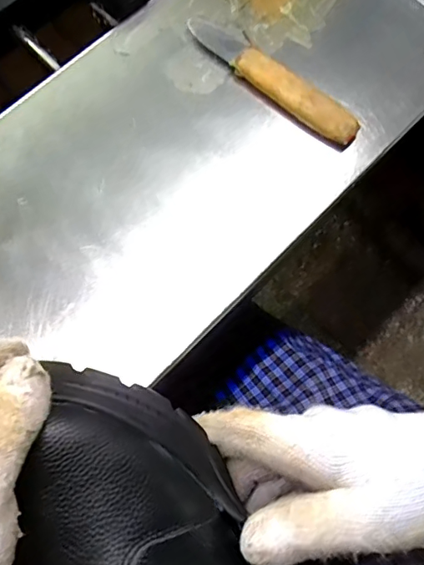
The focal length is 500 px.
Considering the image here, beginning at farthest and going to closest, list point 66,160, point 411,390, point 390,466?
point 411,390 → point 66,160 → point 390,466

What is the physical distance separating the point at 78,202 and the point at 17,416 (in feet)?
0.627

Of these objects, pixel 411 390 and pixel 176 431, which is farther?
pixel 411 390

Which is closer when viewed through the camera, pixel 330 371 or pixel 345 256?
pixel 330 371

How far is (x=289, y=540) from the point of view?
9.45 inches

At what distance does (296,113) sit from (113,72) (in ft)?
0.504

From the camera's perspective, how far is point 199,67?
0.404 meters

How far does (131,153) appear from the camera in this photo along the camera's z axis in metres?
0.380

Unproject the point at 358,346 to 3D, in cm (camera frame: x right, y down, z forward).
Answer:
(32.0, 14.0, 108.5)

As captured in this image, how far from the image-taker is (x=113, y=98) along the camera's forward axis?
39.4 cm

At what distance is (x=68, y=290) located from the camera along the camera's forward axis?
0.353 metres

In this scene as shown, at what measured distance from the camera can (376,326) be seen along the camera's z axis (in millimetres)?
1094

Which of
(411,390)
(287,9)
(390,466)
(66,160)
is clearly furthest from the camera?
(411,390)

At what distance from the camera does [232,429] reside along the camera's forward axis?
11.07 inches

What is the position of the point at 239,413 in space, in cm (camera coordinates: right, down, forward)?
(1.6, 7.5, 28.7)

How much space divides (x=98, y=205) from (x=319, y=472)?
0.776ft

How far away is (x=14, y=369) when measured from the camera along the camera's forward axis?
0.232 meters

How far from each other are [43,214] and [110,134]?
0.081m

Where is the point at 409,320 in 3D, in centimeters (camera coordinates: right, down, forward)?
(43.6, 8.4, 109.5)

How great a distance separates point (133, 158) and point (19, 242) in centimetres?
10.5

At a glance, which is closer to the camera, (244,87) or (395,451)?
(395,451)

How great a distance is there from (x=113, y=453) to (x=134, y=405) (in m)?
0.028

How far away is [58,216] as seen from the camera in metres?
0.368
